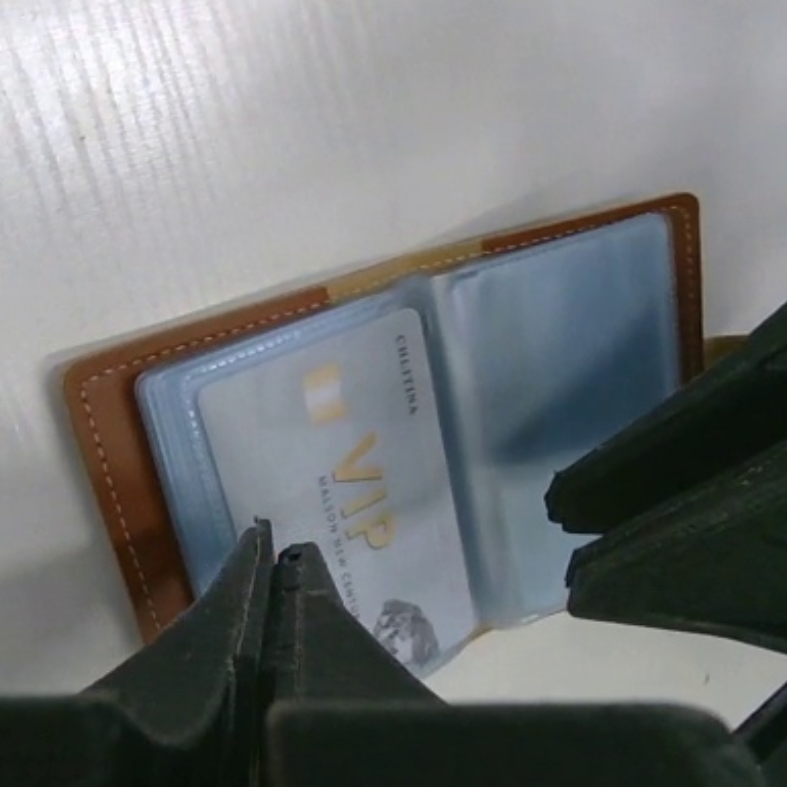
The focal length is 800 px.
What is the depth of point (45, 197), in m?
0.14
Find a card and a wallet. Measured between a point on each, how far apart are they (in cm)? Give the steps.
Card: pixel (326, 430), depth ≈ 16.5 cm
Wallet: pixel (389, 409), depth ≈ 17.2 cm
Gap in the image plane ≈ 1.4 cm
Depth gap = 17.2 − 16.5 = 0.7 cm
Straight-line distance = √(gap in the image plane² + depth gap²) = √(1.4² + 0.7²) = 1.6 cm
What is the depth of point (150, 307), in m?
0.15
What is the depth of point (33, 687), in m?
0.15
